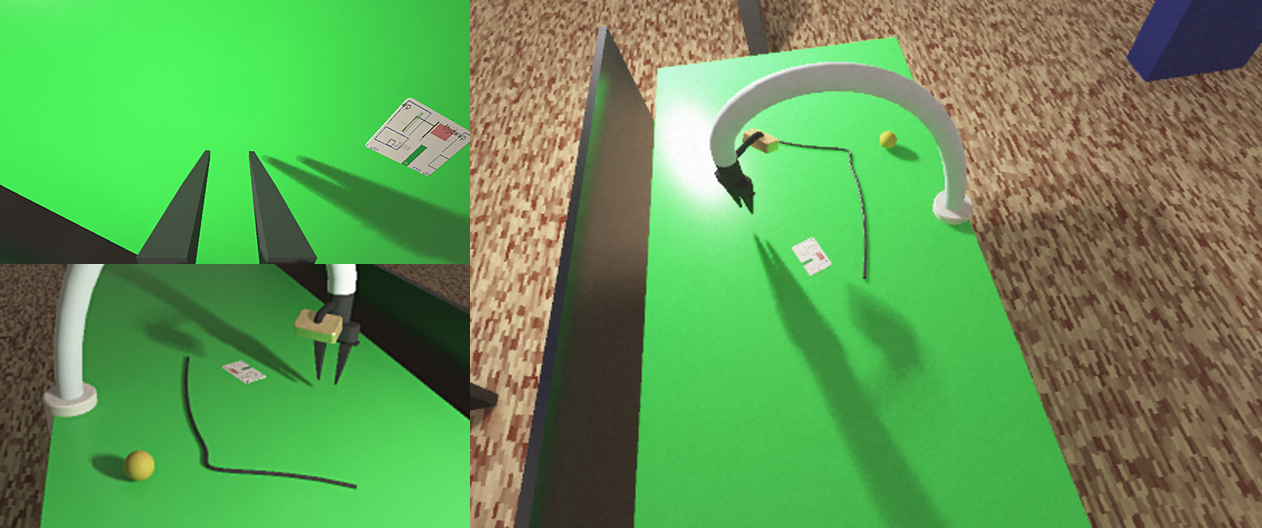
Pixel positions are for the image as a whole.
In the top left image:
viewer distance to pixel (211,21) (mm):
137
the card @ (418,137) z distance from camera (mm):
178
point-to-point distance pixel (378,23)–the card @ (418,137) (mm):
117
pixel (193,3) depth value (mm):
132
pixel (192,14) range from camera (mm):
135
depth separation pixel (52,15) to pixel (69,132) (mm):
42
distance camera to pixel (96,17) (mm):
136
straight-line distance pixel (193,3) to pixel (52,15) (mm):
102
